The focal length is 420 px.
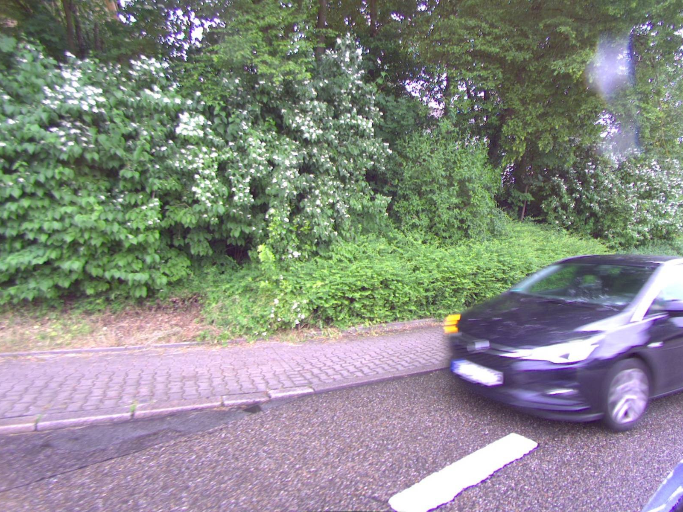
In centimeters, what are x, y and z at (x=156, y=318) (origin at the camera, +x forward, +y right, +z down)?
(627, -268, 87)

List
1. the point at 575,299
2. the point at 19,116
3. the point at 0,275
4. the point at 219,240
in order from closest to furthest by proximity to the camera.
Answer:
the point at 575,299, the point at 19,116, the point at 0,275, the point at 219,240

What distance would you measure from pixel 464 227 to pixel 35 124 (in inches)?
291

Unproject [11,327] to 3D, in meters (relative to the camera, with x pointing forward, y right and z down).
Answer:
(5.72, -4.34, 0.91)

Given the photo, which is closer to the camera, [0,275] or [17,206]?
[17,206]

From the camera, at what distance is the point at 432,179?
8.69 m

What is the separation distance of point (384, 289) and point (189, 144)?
373cm

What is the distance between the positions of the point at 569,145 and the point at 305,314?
29.2 ft

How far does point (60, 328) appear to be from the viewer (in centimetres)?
576

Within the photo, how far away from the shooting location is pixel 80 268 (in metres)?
5.88

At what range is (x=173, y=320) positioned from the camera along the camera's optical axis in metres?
6.22

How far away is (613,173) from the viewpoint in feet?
42.1

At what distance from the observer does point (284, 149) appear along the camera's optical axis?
20.7 feet

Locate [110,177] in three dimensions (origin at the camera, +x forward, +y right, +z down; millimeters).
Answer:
(6074, -3257, -1065)

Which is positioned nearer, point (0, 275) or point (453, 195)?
point (0, 275)

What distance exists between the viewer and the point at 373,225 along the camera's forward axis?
8.57 m

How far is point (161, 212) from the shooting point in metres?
6.58

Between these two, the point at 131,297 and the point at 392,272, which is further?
the point at 392,272

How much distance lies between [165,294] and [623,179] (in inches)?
542

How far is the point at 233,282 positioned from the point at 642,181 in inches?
474

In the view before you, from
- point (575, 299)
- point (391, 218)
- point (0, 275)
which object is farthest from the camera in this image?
point (391, 218)

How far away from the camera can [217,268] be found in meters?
7.27

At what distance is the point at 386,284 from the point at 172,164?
152 inches
